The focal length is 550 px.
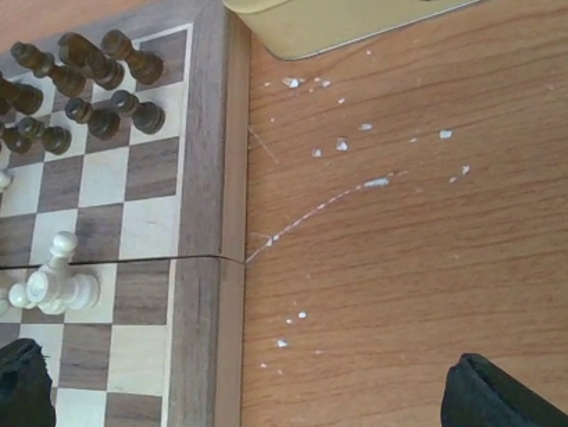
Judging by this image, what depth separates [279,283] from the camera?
246 millimetres

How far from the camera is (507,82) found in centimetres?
22.5

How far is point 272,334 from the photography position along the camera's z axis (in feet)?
0.793

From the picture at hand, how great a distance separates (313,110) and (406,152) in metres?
0.050

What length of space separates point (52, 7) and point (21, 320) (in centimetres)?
22.3

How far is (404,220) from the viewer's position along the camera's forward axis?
230 millimetres

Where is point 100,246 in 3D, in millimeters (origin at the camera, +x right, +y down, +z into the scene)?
(-90, 16, 261)

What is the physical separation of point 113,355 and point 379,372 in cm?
11.7

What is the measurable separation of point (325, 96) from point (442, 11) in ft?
0.207

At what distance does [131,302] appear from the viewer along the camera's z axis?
24.6cm

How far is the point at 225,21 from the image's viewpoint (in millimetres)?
264

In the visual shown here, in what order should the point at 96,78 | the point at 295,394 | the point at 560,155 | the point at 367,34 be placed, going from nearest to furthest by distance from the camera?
the point at 560,155 < the point at 295,394 < the point at 367,34 < the point at 96,78

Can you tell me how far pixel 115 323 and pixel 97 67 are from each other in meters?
0.128

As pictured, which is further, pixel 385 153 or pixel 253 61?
pixel 253 61

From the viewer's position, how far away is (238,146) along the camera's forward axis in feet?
0.844

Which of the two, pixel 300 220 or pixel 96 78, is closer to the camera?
pixel 300 220

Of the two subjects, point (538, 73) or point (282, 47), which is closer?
point (538, 73)

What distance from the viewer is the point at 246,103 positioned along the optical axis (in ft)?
0.882

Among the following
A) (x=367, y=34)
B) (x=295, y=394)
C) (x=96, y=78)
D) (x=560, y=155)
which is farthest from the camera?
(x=96, y=78)

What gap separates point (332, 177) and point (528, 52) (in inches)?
3.73

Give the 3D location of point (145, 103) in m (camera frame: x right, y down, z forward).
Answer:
(-0.067, -0.053, 0.255)

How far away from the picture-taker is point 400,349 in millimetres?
219

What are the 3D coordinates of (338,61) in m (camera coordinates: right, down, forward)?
(0.026, -0.073, 0.260)
